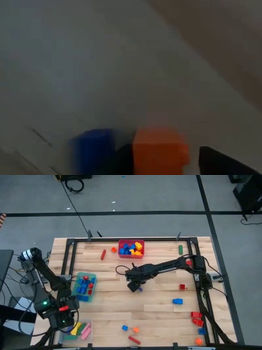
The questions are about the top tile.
Q1. gap between jaw tips and the small orange plastic block at (x=160, y=170)?
A: 4.3 cm B: 2.6 cm C: 6.9 cm
A1. B: 2.6 cm

